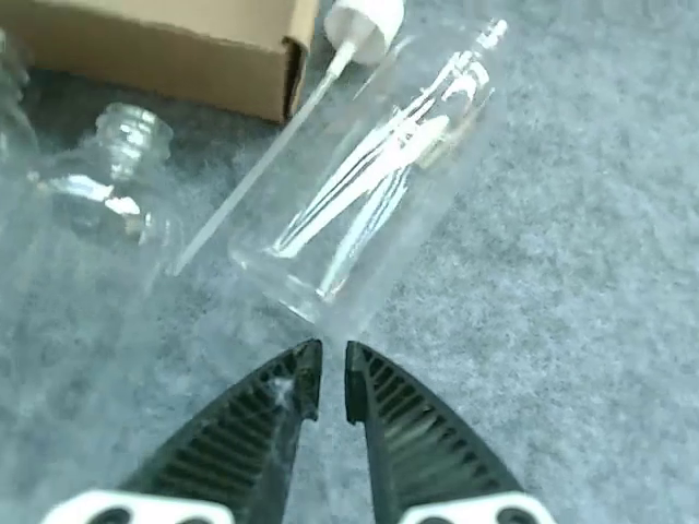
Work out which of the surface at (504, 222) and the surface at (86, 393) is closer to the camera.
The surface at (86, 393)
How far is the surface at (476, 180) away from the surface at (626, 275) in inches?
2.4 inches
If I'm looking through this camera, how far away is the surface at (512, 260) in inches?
6.5 inches
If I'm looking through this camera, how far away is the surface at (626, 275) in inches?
6.8 inches
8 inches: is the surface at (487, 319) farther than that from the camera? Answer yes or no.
No
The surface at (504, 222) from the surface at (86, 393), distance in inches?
5.3 inches
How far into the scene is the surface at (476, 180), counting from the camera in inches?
6.7 inches
